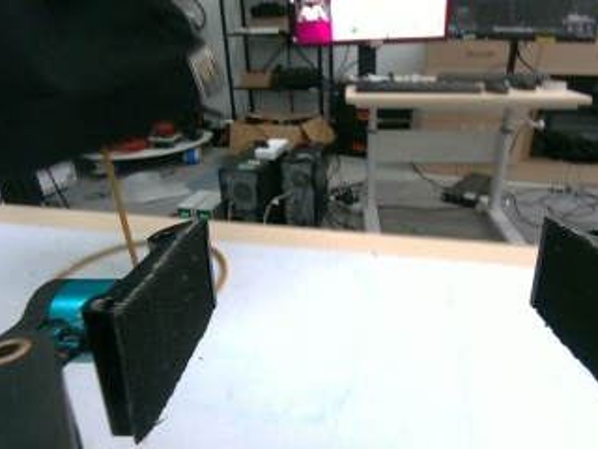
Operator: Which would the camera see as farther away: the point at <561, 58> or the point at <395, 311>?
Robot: The point at <561, 58>.
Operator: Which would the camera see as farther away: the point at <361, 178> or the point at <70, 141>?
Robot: The point at <361, 178>.
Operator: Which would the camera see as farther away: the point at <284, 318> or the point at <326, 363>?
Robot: The point at <284, 318>.
